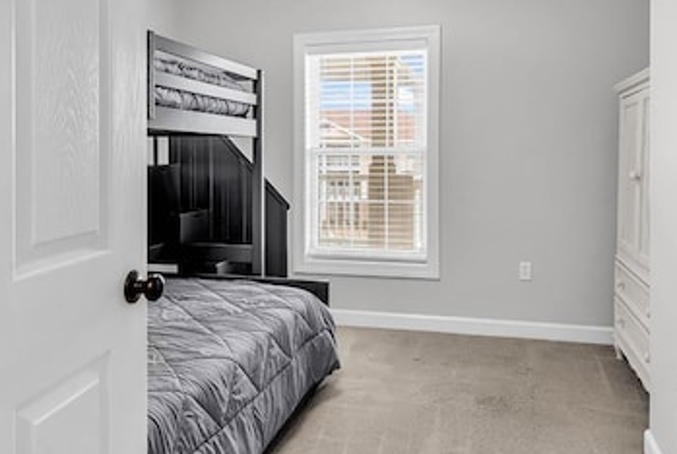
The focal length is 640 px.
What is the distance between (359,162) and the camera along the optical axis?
179 inches

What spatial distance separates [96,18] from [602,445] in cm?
249

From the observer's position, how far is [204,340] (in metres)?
2.52

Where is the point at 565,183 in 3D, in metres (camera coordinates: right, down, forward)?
(1.48, -0.29, 4.09)

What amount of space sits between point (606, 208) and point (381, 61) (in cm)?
179

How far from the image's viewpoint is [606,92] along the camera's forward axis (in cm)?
394

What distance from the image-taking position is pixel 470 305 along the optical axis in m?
4.33

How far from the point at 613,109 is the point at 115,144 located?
3546mm

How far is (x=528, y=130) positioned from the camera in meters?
4.13

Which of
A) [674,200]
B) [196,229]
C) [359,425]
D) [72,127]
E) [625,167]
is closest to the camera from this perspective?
[72,127]

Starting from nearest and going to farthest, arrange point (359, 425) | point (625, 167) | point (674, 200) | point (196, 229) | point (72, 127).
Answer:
point (72, 127) < point (674, 200) < point (359, 425) < point (625, 167) < point (196, 229)

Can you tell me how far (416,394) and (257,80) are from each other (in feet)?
6.77

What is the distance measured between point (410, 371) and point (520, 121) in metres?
1.78

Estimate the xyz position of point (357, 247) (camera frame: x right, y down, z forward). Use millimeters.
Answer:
(146, 137, 4608)

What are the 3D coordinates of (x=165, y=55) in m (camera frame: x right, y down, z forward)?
(-0.76, -0.76, 2.79)

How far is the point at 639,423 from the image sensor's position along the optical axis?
9.36 feet

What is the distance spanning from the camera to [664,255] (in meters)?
2.30

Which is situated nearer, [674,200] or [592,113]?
[674,200]

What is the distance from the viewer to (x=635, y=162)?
330 cm

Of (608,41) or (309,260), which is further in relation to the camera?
(309,260)

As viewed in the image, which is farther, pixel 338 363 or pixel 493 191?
pixel 493 191

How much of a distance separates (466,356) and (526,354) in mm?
371

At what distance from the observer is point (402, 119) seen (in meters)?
4.41
